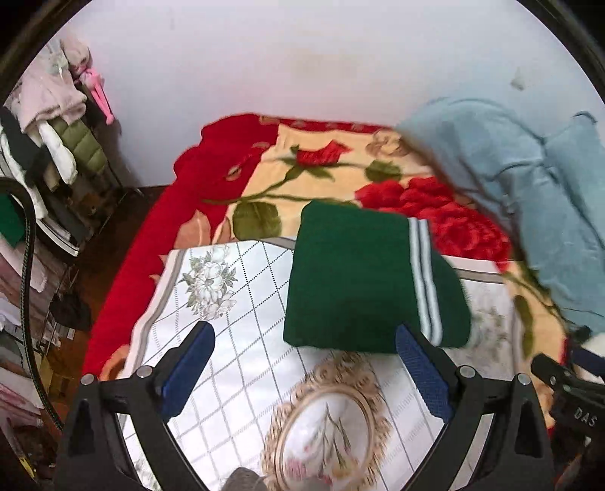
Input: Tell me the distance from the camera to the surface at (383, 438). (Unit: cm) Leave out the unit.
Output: 26.3
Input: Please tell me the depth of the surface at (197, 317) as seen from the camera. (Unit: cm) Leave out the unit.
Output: 40.0
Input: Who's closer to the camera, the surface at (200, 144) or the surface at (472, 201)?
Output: surface at (472, 201)
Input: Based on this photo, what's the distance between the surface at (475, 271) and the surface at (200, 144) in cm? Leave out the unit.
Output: 93.1
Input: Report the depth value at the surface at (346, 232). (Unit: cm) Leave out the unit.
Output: 41.3
